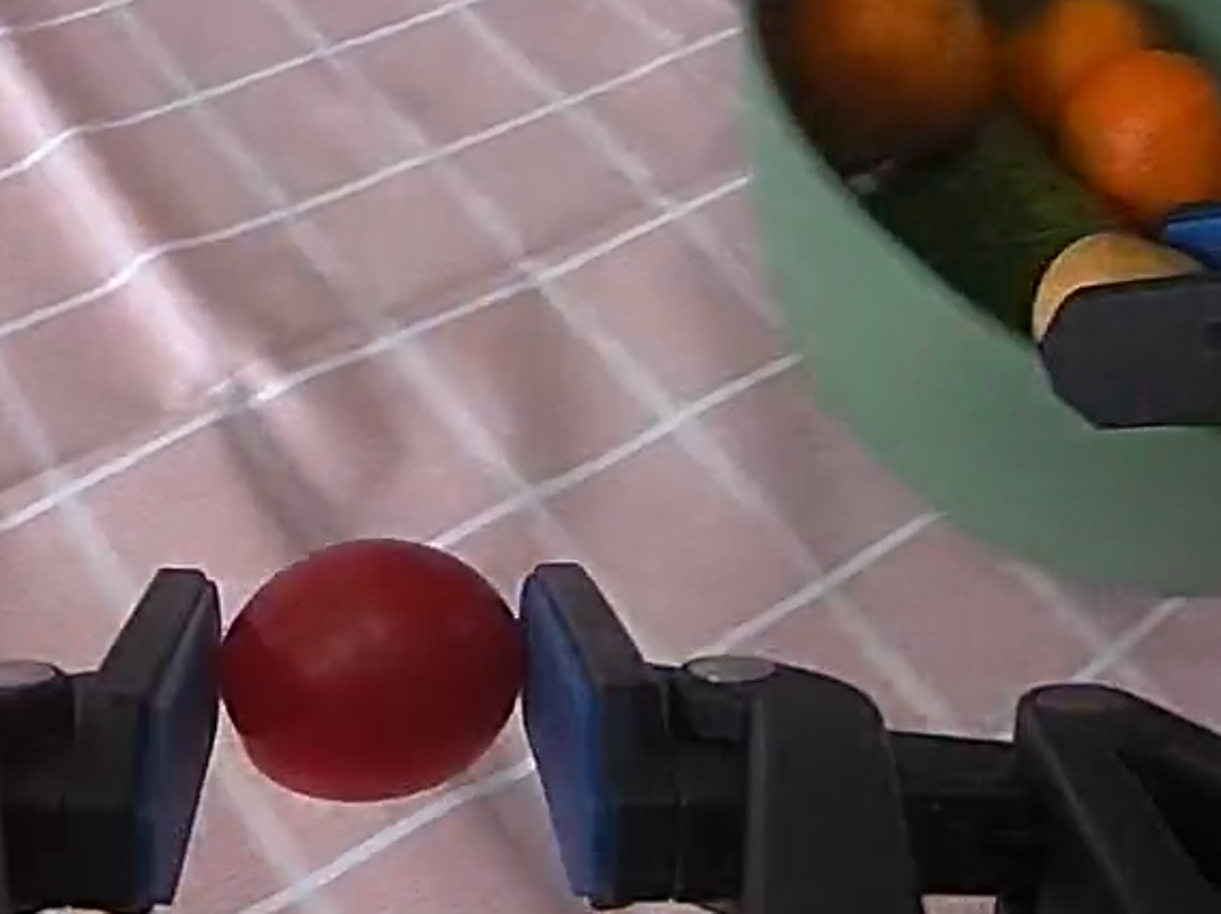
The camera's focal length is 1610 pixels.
(1) Which way, rightward or leftward in the camera's view, must the small red round fruit at pixel 372,666 be slid to knock into the tan-brown round fruit at pixel 1110,258?
Solution: Rightward
(2) Should someone behind the camera, looking the same way, grab the tan-brown round fruit at pixel 1110,258 with their right or left hand if they want to reach across their body?
Solution: Left
(3) When a scanner sweeps this picture from top to bottom, does it reach the small red round fruit at pixel 372,666 earlier than the tan-brown round fruit at pixel 1110,258?
Solution: No
